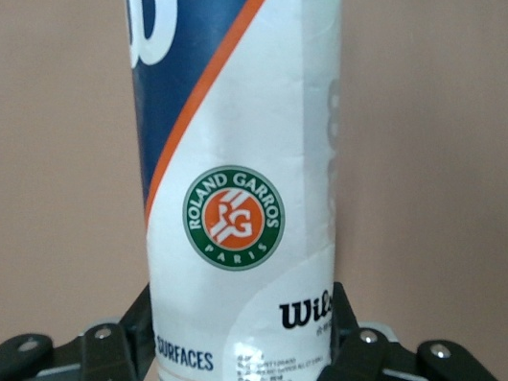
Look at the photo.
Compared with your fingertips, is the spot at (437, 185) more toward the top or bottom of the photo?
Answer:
top
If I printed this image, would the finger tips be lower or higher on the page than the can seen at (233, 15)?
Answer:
lower
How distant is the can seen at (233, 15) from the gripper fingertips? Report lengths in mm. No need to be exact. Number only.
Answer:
124
